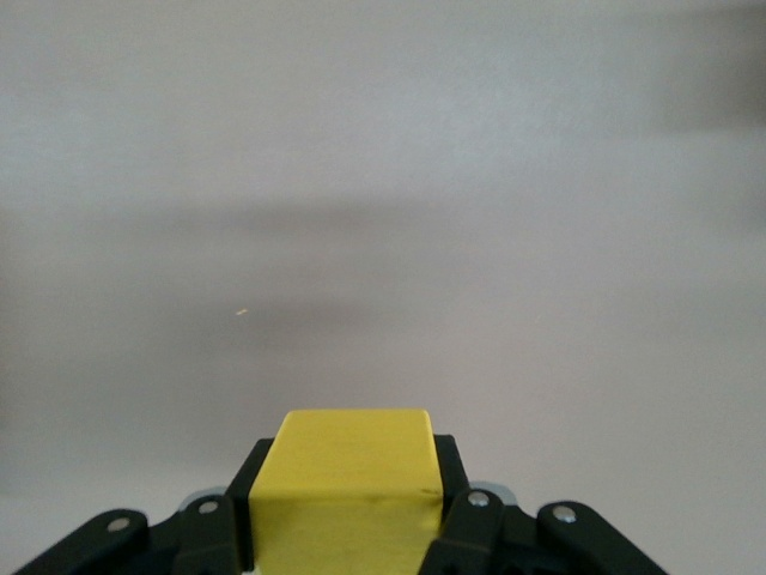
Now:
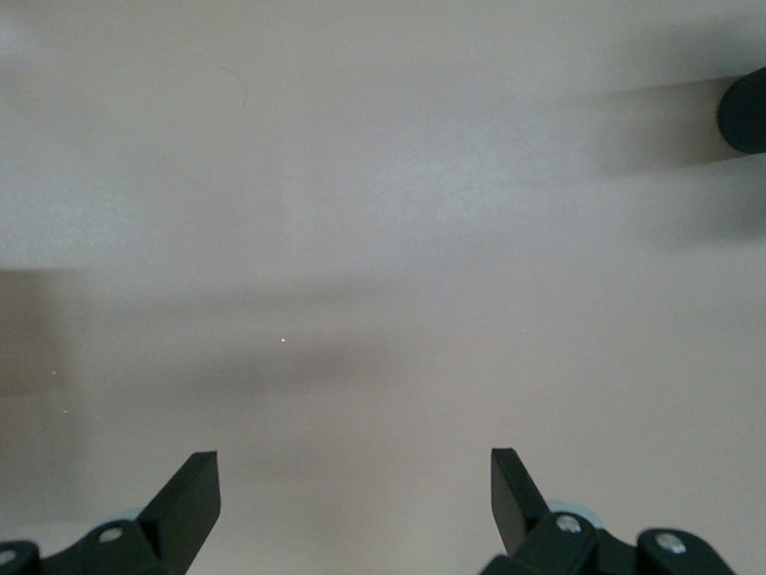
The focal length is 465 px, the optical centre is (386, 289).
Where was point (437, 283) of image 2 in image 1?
[436, 254]
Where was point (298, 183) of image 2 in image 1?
[264, 114]
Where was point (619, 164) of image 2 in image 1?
[686, 115]
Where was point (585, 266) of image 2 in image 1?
[624, 245]
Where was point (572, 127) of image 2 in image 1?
[632, 59]
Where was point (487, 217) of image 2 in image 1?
[507, 174]
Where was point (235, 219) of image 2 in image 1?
[182, 157]
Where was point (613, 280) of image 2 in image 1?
[655, 265]
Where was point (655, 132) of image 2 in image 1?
[742, 72]
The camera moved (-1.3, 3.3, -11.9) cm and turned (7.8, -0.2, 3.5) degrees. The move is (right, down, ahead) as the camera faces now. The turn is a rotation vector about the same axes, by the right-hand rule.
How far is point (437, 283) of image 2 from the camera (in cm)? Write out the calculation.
In image 1: (436, 254)
Lens distortion: small
Corrected for the turn = (436, 254) rotated by (-7.8, 0.2, -3.5) degrees = (437, 314)
Parallax in y = 314 - 283 = 31 px
Pixels from centre = 314 - 289 = 25 px
Depth = (focal length * move down - pixels from centre * move ahead) / parallax = (465 * 3.3 - 25 * (-11.9)) / 31 = (1534.5 - (-297.5)) / 31 = 1832 / 31 = 59.1 cm
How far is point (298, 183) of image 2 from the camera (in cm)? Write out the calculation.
In image 1: (264, 114)
Lens distortion: small
Corrected for the turn = (264, 114) rotated by (-7.8, 0.2, -3.5) degrees = (262, 191)
Parallax in x = 262 - 298 = -36 px
Pixels from centre = 262 - 386 = -124 px
Depth = (focal length * move right - pixels from centre * move ahead) / parallax = (465 * (-1.3) - (-124) * (-11.9)) / (-36) = (-604.5 - 1475.6) / (-36) = -2080.1 / (-36) = 57.8 cm
